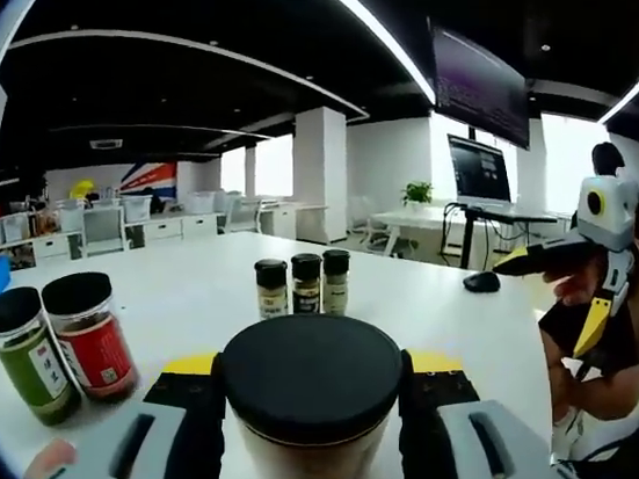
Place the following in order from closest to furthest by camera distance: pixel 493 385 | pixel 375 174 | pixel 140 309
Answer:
1. pixel 493 385
2. pixel 140 309
3. pixel 375 174

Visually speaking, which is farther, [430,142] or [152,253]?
[430,142]

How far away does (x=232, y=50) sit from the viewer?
2.106 m

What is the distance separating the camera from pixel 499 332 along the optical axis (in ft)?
0.937

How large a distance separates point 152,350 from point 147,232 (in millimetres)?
2095

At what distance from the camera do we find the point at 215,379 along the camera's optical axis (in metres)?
0.079

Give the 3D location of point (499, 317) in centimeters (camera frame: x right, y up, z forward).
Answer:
(31.4, -13.6, 32.8)

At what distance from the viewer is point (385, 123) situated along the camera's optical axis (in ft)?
15.153

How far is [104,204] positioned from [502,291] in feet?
8.320

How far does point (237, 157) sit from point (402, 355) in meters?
6.298

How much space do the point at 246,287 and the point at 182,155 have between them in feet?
21.651

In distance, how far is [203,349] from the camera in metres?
0.272

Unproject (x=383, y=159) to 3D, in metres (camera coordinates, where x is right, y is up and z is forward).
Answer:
(1.325, 1.645, 4.767)

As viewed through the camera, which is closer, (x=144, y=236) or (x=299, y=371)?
(x=299, y=371)

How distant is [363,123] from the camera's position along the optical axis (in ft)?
16.166

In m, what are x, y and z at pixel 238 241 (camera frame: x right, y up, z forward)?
(-0.332, -0.010, 0.967)

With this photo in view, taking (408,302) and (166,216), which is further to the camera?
(166,216)

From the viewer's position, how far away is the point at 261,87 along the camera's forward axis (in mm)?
3290

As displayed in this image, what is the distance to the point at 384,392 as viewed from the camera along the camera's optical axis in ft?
0.258

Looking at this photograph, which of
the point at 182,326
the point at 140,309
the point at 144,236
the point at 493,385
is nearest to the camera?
the point at 493,385

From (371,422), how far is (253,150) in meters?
6.146

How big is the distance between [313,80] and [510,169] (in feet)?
11.837

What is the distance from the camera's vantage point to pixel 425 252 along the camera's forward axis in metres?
2.904
